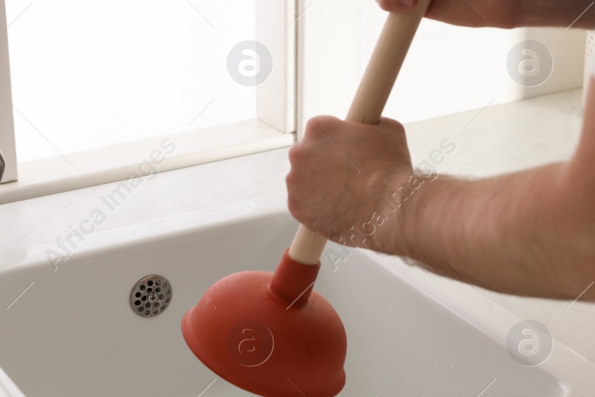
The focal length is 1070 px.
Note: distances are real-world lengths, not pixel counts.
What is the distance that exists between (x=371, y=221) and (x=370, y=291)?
0.45 metres

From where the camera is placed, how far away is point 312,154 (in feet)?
2.39

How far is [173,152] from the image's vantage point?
136cm

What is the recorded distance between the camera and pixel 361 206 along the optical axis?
694 mm

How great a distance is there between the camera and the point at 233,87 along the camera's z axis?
58.5 inches

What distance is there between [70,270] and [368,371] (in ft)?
1.05

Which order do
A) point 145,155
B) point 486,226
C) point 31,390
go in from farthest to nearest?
1. point 145,155
2. point 31,390
3. point 486,226

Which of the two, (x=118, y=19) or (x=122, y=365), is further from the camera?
(x=118, y=19)

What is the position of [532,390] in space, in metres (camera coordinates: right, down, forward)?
(0.20, 0.17, 0.92)

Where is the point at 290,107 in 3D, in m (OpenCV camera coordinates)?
(-0.01, -0.12, 1.41)

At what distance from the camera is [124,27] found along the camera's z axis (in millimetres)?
1411

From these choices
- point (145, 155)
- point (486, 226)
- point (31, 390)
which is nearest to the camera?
point (486, 226)

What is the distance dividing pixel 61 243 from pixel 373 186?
51cm

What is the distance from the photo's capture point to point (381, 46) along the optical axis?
0.74 m

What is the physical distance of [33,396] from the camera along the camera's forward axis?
108 centimetres

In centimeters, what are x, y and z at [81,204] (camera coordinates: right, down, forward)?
(-24, 1, 124)

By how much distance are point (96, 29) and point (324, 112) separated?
0.31 metres

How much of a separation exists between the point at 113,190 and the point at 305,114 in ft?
0.91

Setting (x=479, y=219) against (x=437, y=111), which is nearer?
(x=479, y=219)

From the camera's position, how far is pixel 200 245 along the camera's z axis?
3.79ft

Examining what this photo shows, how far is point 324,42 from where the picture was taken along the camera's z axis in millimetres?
1384

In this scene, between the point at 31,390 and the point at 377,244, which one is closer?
the point at 377,244

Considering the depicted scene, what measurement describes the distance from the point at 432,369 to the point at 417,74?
0.55m
